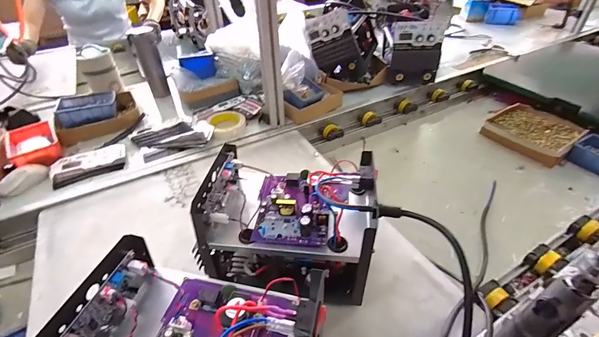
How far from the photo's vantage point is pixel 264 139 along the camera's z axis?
829 mm

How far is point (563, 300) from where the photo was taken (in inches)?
12.66

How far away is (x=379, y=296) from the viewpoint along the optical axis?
0.49 meters

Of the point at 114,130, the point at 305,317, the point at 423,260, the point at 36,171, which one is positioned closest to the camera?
the point at 305,317

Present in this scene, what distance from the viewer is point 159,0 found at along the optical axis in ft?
5.46

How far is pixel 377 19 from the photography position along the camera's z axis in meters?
1.23

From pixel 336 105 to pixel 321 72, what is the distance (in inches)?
4.64

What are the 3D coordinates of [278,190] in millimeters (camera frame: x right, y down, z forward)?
(-31, 31, 454)

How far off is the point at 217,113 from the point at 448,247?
2.224 ft

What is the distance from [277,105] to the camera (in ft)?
2.71

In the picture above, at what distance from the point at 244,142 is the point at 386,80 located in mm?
551

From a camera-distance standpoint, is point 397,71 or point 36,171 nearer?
point 36,171

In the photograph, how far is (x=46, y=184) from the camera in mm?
710

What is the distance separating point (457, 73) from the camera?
111.8 cm

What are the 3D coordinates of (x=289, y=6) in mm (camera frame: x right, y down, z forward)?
(-60, -1001, 1939)

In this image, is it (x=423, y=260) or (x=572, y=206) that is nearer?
(x=423, y=260)

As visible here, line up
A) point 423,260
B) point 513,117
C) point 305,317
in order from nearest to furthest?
1. point 305,317
2. point 423,260
3. point 513,117

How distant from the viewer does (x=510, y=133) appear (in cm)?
88.7

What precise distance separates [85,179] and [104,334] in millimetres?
489

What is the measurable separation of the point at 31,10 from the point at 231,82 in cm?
113.1

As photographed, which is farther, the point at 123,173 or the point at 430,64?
the point at 430,64

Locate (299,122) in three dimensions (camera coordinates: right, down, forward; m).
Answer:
(-0.001, -0.129, 0.875)

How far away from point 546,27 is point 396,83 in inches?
36.26
